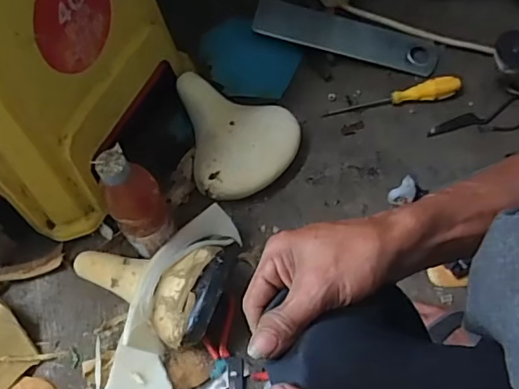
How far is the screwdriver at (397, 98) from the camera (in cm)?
81.0
